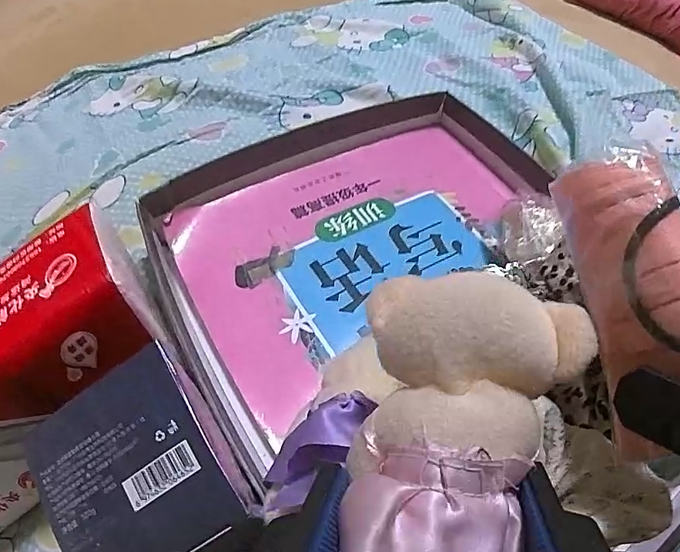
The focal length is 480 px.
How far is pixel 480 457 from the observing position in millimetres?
94

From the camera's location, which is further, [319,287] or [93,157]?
[93,157]

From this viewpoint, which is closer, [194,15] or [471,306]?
[471,306]

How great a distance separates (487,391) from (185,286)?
19.0cm

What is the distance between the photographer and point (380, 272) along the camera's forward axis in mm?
256

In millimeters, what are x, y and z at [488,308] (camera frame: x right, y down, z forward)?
(35, 7, 108)

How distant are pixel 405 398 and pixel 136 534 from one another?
0.337 feet

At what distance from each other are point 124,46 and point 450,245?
1.529ft

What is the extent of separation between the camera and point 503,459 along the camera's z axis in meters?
0.10

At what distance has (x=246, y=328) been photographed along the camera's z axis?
237 millimetres

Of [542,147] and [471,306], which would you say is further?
[542,147]

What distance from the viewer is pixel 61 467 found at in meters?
0.14

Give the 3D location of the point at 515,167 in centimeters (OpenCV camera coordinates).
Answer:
(11.1, -7.4, 28.9)

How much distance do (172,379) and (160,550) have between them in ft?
0.19

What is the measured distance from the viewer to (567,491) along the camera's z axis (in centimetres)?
13.8

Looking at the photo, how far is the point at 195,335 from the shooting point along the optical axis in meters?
0.23

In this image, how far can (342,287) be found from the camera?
25.0 centimetres

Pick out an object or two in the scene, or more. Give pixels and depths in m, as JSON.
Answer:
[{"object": "fuzzy cream plush bear", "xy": [439, 431], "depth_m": 0.100}]
